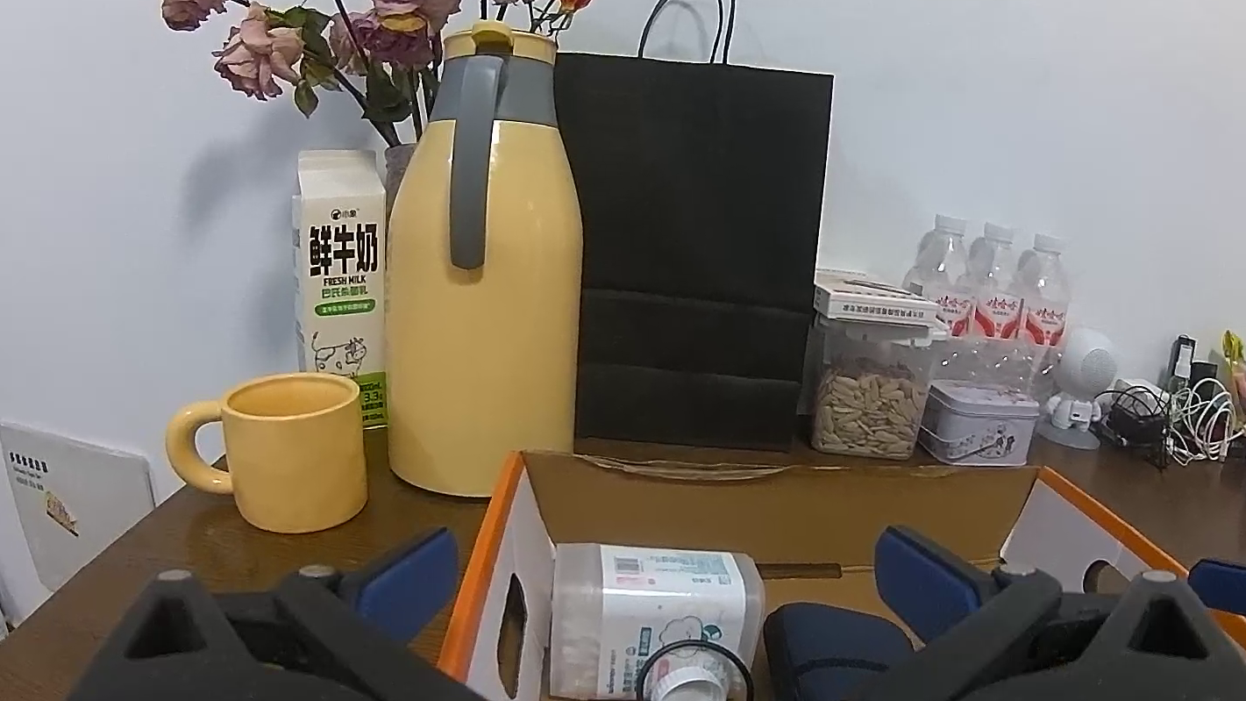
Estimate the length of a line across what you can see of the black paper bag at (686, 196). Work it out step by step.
True span ≈ 32.4 cm
Opposite edges: (672, 443), (694, 63)
Span in the image = √((694 - 672)² + (443 - 63)²) = 381 px
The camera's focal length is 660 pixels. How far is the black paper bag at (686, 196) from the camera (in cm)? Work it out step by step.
Distance = focal length × true span / span in the image = 660 × 32.4 / 381 = 56.1 cm
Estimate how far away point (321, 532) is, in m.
0.354
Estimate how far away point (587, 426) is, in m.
0.560
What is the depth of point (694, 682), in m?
0.232
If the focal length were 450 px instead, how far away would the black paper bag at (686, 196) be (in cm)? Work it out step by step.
Distance = focal length × true span / span in the image = 450 × 32.4 / 381 = 38.3 cm
